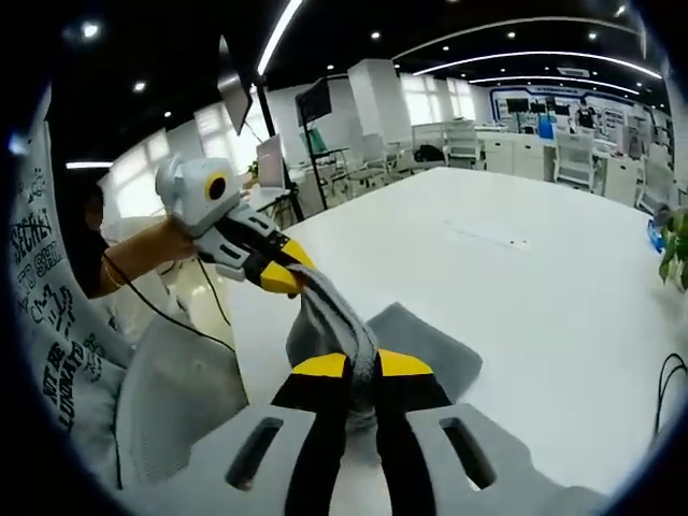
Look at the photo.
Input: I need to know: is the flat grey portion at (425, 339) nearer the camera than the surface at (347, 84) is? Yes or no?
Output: Yes
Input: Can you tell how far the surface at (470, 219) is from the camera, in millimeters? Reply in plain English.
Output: Seen from the camera, the surface at (470, 219) lies at a depth of 576mm.
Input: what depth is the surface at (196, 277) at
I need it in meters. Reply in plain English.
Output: The distance from the camera to the surface at (196, 277) is 2.530m.
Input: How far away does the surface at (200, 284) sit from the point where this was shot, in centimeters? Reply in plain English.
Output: The camera sees the surface at (200, 284) at a depth of 234.5cm.
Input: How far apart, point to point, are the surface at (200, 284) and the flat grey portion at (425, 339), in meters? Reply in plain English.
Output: Between the surface at (200, 284) and the flat grey portion at (425, 339), the distance is 2.913m.
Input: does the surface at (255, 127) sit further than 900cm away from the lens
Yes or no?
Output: No
